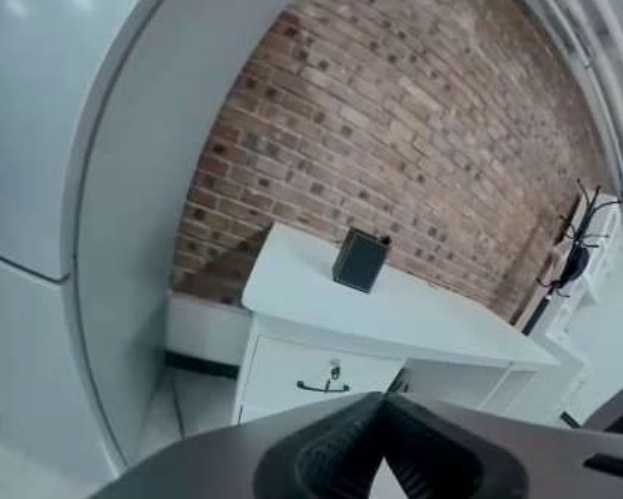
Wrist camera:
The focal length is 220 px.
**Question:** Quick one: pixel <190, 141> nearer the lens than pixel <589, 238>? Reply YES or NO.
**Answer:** YES

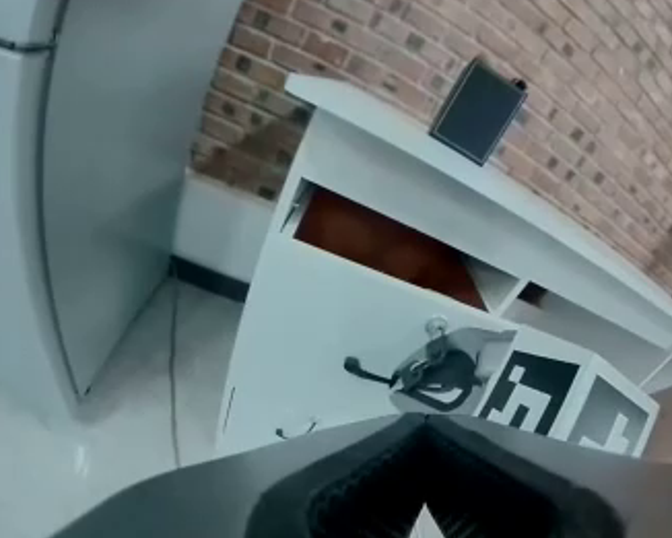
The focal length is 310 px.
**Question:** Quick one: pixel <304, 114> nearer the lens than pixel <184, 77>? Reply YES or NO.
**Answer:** NO

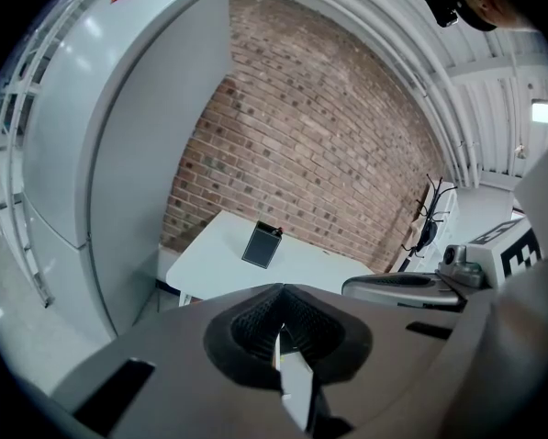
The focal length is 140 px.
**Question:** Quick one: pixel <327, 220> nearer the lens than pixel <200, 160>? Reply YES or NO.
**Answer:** NO

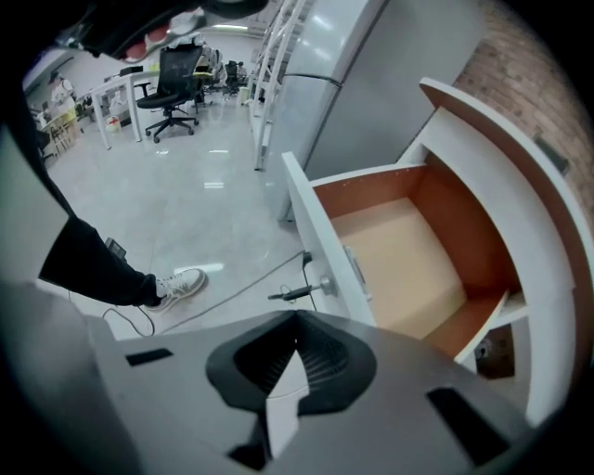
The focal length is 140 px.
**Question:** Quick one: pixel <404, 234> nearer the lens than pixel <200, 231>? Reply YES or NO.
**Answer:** YES

